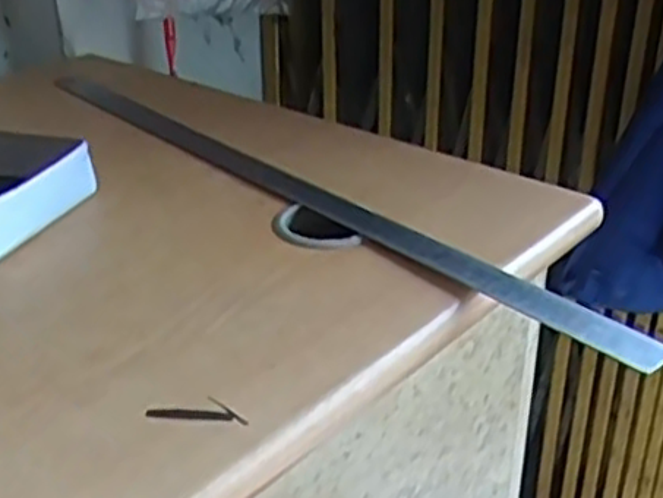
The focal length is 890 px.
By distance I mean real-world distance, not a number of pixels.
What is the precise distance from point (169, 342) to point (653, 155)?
0.54 m

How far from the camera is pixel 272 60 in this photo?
1186mm

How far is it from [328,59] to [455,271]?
0.70m

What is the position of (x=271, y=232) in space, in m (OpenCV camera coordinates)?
(-0.038, -0.011, 0.564)

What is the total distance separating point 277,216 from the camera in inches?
23.09

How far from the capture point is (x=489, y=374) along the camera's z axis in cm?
59.5

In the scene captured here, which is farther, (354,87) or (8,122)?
(354,87)

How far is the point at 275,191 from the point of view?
0.62m

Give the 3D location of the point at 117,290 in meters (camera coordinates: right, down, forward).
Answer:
(-0.122, 0.024, 0.509)

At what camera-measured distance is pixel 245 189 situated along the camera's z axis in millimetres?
628

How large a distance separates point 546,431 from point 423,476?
60.6 centimetres

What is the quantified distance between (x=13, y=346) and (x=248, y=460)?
15.6 cm

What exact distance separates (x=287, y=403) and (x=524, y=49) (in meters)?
0.70

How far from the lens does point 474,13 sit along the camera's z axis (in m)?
1.03

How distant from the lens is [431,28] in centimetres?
108.1

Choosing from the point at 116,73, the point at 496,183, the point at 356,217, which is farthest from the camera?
the point at 116,73

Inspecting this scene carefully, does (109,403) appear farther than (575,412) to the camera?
No

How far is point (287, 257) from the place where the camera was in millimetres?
537

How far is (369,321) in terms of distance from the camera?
18.74 inches

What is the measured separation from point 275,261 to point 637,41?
1.939 feet

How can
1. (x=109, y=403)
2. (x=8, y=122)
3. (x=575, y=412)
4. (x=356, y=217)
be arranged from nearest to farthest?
(x=109, y=403), (x=356, y=217), (x=8, y=122), (x=575, y=412)

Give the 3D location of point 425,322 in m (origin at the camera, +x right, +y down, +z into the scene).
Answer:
(0.050, 0.040, 0.480)
